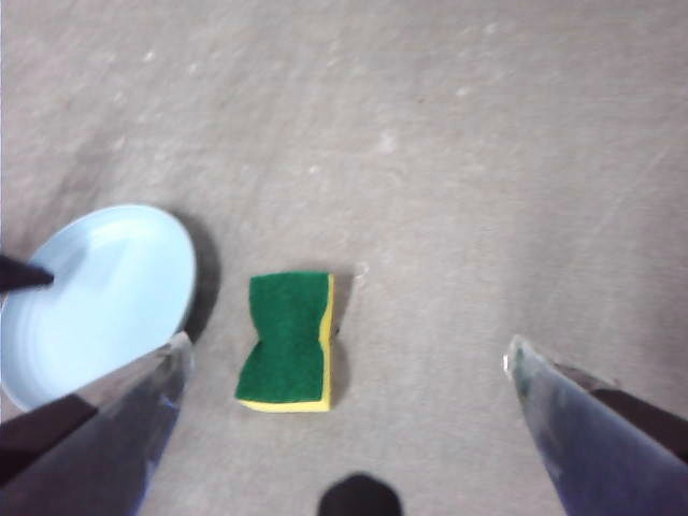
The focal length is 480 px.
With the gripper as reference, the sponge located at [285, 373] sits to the left.
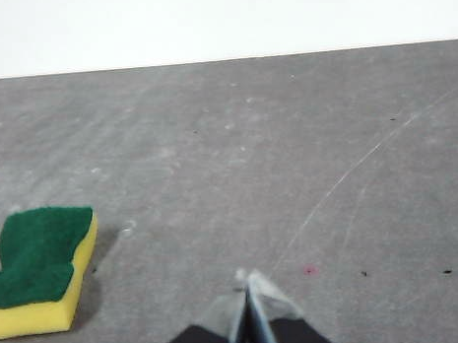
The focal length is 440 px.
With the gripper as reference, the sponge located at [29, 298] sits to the left.
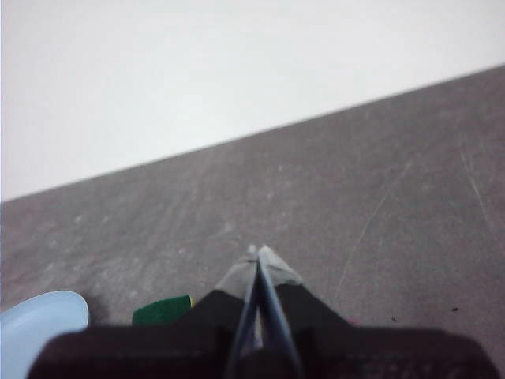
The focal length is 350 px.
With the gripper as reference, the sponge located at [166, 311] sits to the left.
